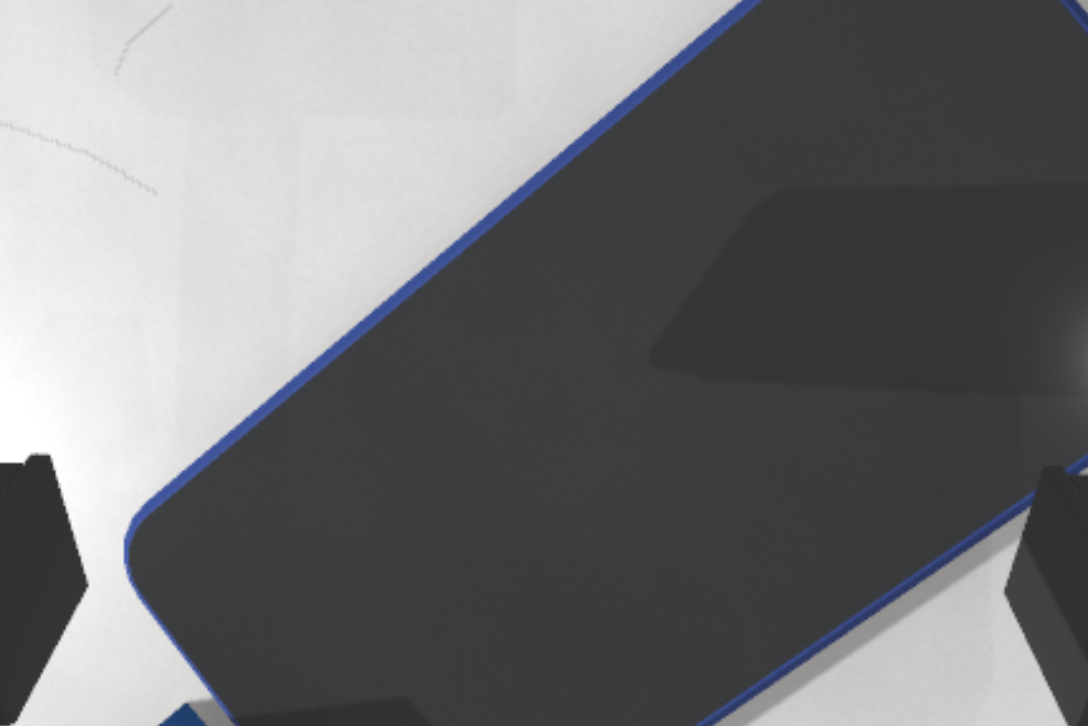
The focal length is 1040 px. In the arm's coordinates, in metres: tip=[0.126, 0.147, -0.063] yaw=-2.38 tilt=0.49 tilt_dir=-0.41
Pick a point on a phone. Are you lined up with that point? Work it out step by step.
Phone: at (704, 395)
Going straight down, the gripper lands at: (603, 451)
Error right in the picture: about 0.013 m
Error up in the picture: about 0.008 m
Picture right, in the arm's axes = (cos(yaw), sin(yaw)) = (cos(-2.38), sin(-2.38)) = (-0.724, -0.690)
Picture up, in the arm's axes = (-sin(yaw), cos(yaw)) = (0.690, -0.724)
Move = error right * picture right + error up * picture up = 0.013 * (-0.724, -0.690) + 0.008 * (0.690, -0.724) = (-0.004, -0.015) m
Target = tip + move = (0.126, 0.147) + (-0.004, -0.015) = (0.122, 0.132) m
Distance to move = sqrt((-0.004)^2 + (-0.015)^2) = 0.016 m
Lined up (within 0.02 m)? 0.016 < 0.02, so yes
